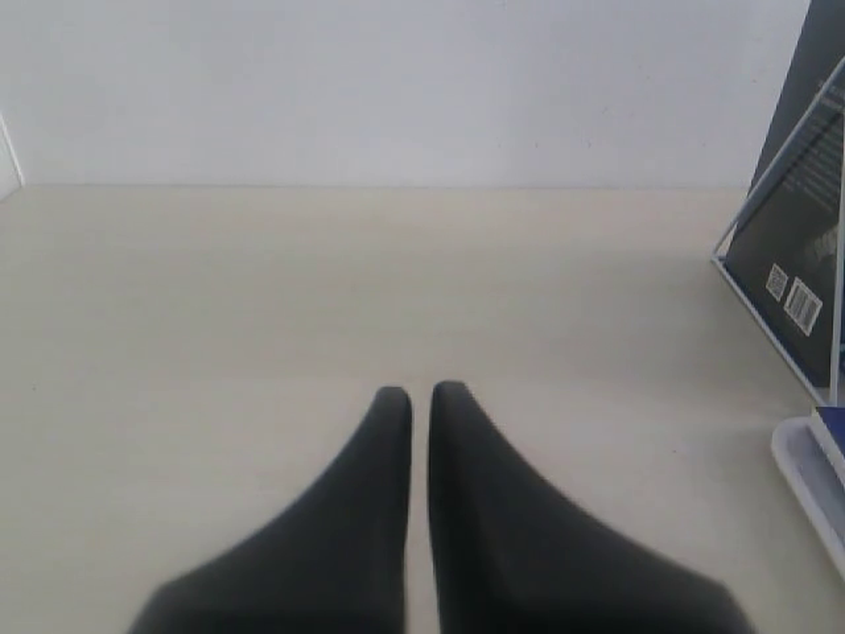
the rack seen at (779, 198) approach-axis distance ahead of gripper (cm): 35.0
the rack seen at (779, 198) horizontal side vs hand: right
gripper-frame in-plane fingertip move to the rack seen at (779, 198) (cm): 24.9 to the right, then 3.1 down
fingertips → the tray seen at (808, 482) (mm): 308
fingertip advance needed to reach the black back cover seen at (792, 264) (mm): 315
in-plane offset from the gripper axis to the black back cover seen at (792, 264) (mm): 247 to the right, then 67 down
